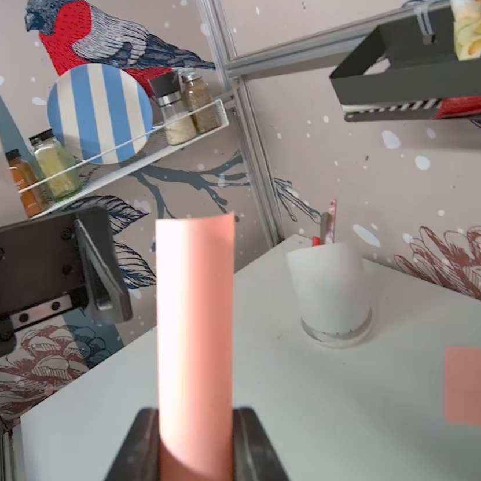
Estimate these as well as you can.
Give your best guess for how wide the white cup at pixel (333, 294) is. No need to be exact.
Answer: approximately 10 centimetres
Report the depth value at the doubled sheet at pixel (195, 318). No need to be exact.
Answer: approximately 9 centimetres
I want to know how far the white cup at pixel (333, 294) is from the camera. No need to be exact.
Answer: approximately 58 centimetres
